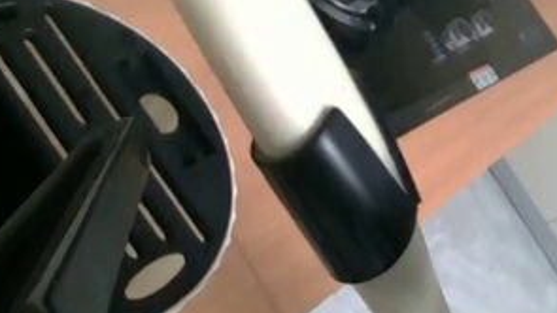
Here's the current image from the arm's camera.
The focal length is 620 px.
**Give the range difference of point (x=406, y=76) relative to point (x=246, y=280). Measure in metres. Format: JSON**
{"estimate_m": 0.189}

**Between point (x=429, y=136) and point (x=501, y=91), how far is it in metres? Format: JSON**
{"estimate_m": 0.214}

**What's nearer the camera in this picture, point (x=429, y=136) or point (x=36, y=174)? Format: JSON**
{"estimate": "point (x=36, y=174)"}

